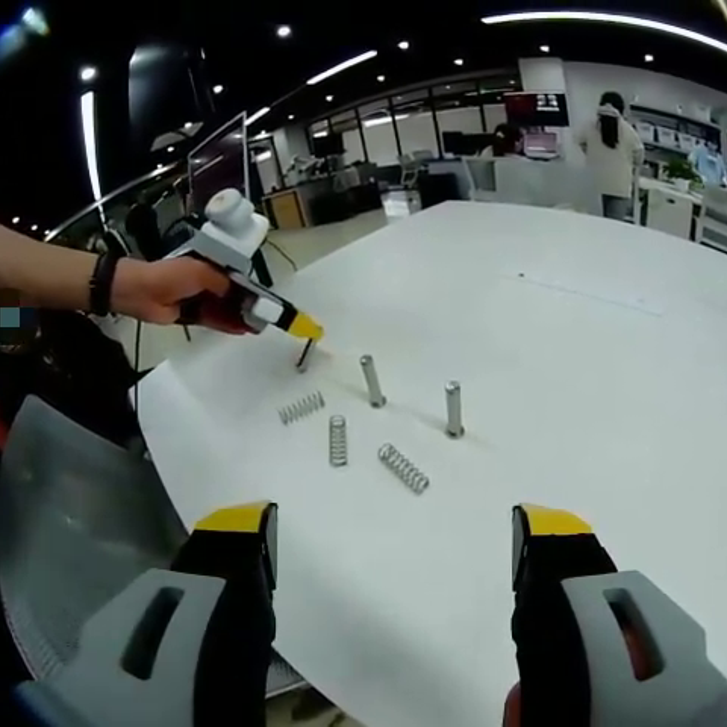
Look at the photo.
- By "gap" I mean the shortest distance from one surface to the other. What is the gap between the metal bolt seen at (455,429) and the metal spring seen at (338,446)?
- 91 millimetres
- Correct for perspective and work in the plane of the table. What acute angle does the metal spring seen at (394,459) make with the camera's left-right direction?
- 56 deg
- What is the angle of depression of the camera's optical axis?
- 36 deg
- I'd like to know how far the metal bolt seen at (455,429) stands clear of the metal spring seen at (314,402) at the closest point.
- 139 millimetres
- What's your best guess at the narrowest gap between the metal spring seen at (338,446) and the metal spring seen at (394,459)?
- 29 millimetres
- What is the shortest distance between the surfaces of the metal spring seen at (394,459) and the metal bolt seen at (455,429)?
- 44 millimetres
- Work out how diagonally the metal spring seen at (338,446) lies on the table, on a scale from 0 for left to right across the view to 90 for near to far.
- 88 deg
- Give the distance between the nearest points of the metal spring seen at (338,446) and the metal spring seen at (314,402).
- 31 millimetres
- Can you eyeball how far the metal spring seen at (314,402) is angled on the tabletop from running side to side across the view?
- 27 deg
